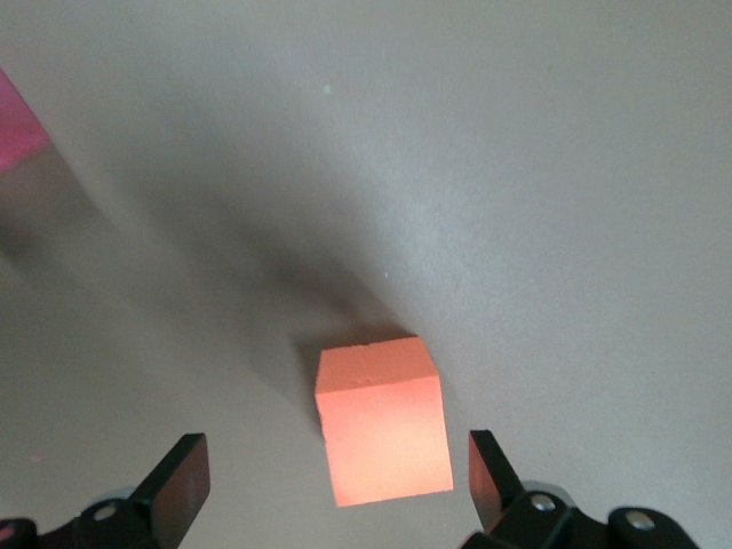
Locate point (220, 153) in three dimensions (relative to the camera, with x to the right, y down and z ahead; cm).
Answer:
(-8.0, -6.6, 23.8)

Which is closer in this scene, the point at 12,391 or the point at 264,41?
the point at 264,41

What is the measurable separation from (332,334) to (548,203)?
144 mm

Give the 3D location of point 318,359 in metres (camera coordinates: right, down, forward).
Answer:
(-0.029, 0.049, 0.259)

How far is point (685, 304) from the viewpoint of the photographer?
0.26 meters

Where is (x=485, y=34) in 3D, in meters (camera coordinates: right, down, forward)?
(0.062, -0.128, 0.233)

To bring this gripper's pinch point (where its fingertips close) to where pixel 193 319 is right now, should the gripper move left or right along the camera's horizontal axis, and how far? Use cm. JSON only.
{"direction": "left", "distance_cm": 8.9}

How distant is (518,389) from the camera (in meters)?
0.27

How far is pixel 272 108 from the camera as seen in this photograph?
0.23 meters

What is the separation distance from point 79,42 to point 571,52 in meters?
0.26

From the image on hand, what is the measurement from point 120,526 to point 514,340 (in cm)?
21.7

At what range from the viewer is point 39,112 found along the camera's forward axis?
231 mm

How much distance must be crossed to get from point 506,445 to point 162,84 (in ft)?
0.94

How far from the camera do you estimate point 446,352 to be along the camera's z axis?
261 millimetres

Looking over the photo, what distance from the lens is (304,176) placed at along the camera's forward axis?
24.2cm

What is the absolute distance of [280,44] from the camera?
0.23 m

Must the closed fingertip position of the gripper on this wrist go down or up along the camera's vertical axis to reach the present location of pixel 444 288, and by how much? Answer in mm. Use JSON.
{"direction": "up", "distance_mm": 53}

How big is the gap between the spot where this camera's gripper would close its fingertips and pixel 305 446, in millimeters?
117

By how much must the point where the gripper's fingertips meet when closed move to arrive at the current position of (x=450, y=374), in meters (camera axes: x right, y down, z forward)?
(0.059, -0.001, 0.100)

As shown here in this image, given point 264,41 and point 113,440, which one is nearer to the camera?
point 264,41

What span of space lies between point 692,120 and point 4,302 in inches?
15.70

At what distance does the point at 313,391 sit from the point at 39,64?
228mm

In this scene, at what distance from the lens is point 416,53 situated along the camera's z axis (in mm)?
233

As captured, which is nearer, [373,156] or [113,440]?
[373,156]

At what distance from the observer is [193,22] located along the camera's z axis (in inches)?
8.91
